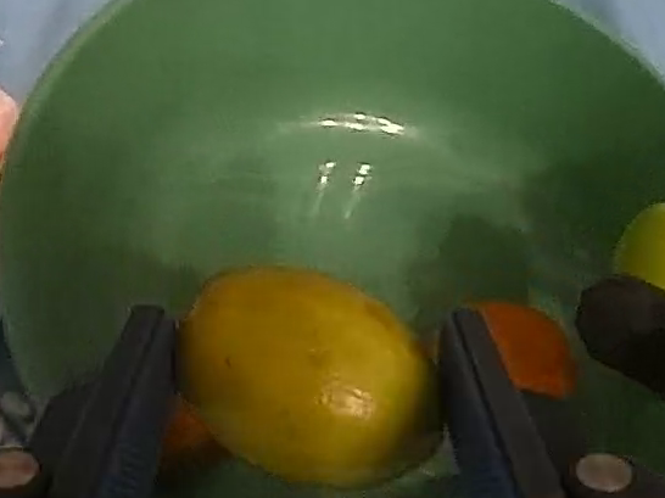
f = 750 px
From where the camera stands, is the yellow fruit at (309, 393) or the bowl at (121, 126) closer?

the yellow fruit

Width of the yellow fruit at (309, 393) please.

3.9 cm

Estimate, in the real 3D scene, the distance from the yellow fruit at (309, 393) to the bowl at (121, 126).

13.2 cm

